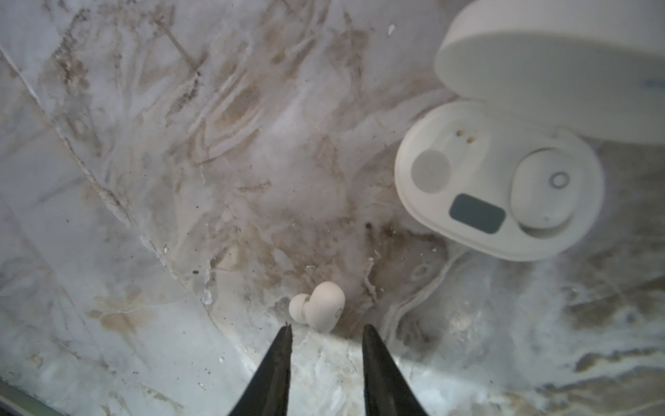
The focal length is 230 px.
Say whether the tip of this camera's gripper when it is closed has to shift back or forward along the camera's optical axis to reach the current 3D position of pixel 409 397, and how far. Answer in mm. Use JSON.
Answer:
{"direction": "back", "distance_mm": 33}

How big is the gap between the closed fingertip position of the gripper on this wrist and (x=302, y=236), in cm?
4.2

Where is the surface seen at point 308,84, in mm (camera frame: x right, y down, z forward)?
(-8, -50, 102)

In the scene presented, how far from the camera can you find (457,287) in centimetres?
9.7

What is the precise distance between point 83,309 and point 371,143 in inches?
8.70

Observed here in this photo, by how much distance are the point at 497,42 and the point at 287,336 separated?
0.099 meters

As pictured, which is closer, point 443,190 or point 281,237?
point 443,190

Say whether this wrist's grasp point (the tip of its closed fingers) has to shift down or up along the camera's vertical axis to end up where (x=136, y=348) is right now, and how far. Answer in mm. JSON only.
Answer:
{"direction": "down", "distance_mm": 38}

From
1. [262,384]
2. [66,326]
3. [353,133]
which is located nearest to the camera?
[262,384]

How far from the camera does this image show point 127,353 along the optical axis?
15.7 centimetres

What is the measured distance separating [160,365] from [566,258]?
0.221 meters

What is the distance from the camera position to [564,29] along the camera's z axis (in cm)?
3.9

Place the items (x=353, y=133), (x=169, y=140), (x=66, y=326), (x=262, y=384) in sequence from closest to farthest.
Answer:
(x=262, y=384)
(x=353, y=133)
(x=169, y=140)
(x=66, y=326)

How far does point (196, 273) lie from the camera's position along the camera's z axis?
5.21 inches

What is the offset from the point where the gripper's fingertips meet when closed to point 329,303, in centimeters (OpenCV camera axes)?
(0.2, -1.1, 0.6)

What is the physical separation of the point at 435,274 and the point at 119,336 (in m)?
0.202

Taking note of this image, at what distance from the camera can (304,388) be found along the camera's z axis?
0.405 feet

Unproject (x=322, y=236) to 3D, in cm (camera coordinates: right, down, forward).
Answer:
(-0.2, 1.4, 11.0)

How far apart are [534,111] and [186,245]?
0.162 meters

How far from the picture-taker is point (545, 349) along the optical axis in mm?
91

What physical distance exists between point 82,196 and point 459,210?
213 millimetres

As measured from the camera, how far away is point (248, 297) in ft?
0.411

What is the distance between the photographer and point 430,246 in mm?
98

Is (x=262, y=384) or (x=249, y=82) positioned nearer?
(x=262, y=384)

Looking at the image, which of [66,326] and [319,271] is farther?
[66,326]

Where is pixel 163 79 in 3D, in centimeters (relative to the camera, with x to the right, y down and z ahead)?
(-8.5, -6.1, 12.1)

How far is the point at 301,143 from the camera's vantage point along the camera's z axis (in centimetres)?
10.6
